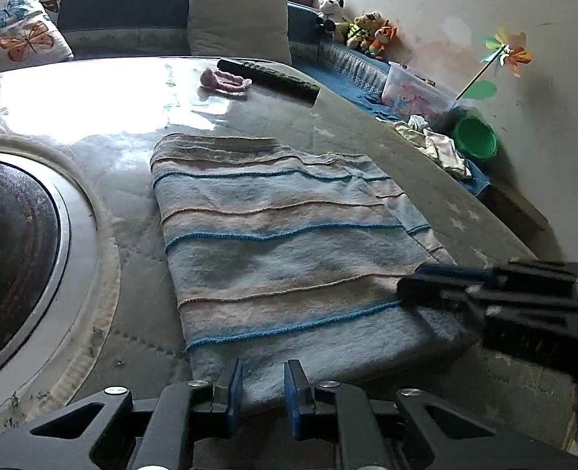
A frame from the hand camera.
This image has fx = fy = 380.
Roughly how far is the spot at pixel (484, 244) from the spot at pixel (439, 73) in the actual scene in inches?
73.7 inches.
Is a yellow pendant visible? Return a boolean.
False
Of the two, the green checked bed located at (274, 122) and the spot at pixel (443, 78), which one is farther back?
Not in view.
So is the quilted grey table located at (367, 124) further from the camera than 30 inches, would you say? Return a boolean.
False
